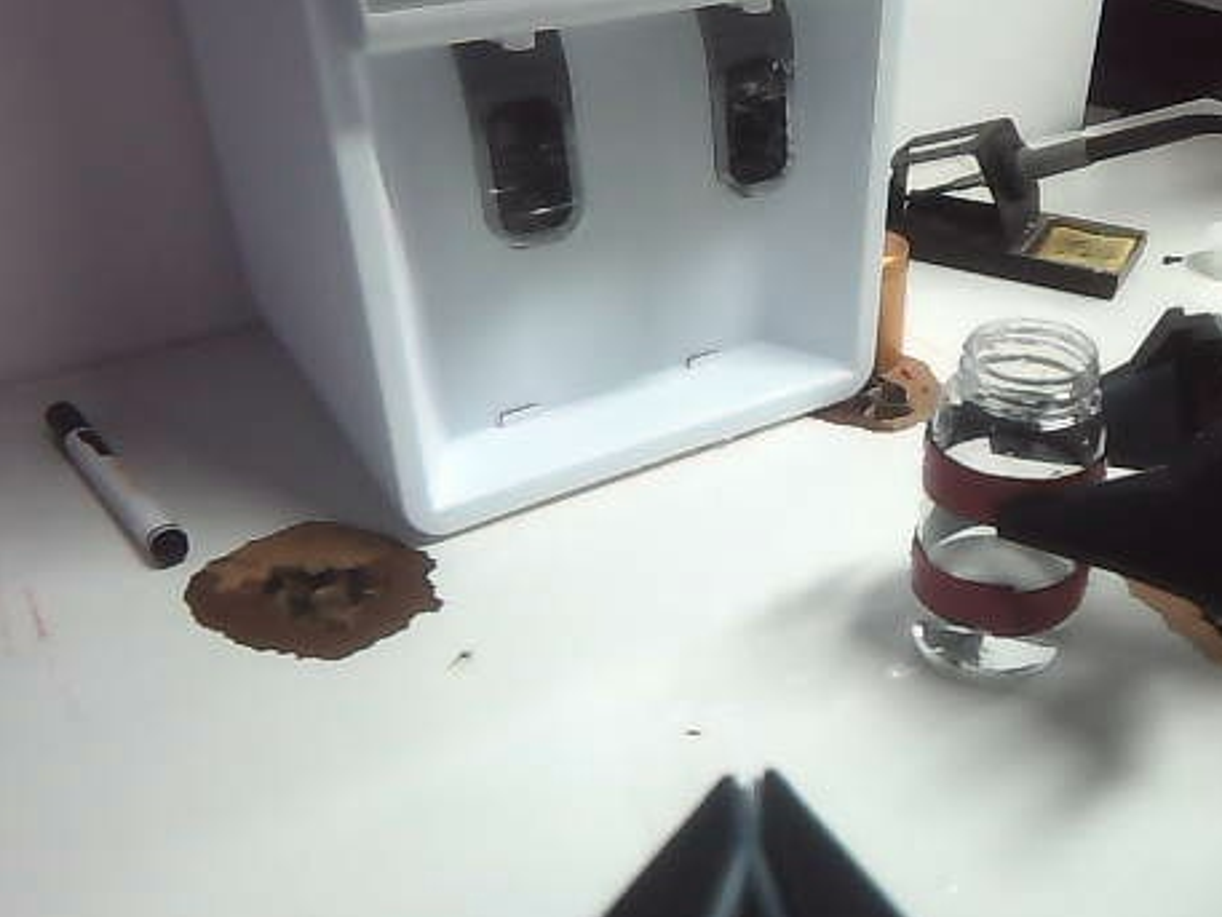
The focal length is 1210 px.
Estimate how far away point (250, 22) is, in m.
0.48
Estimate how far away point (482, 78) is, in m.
0.44
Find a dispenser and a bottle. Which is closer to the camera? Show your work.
Dispenser: at (552, 118), depth ≈ 46.3 cm
Bottle: at (1017, 429), depth ≈ 40.2 cm
Compare the depths: 40.2 < 46.3
Closer: bottle
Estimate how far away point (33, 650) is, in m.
0.48
